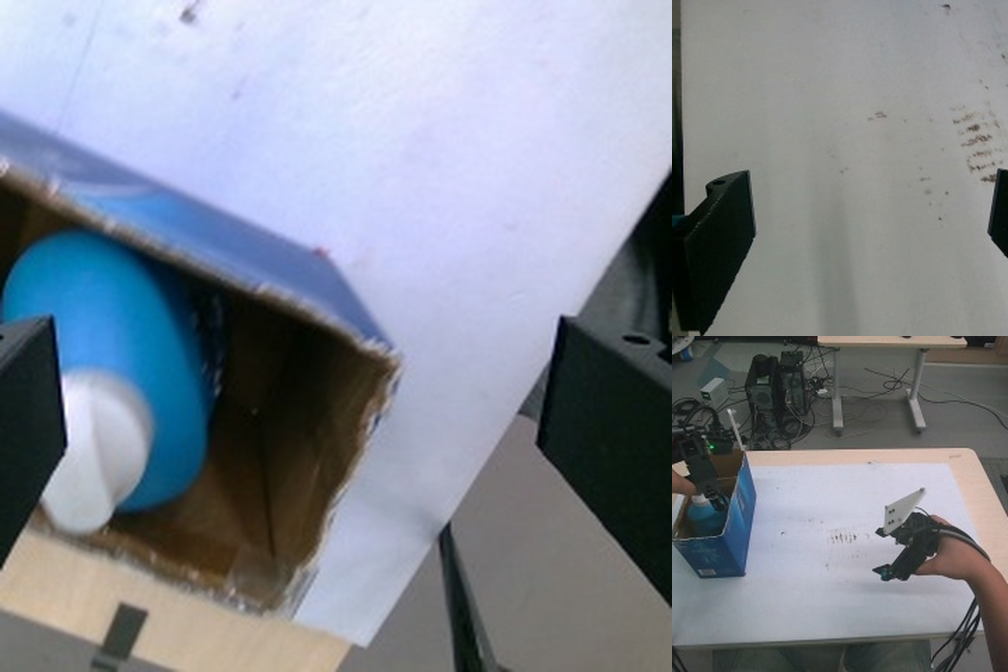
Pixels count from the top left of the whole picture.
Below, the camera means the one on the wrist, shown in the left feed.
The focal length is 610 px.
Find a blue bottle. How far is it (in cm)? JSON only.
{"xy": [112, 359], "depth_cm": 15.7}
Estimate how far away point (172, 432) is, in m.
0.166
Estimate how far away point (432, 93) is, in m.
0.308
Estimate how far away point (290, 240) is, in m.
0.328
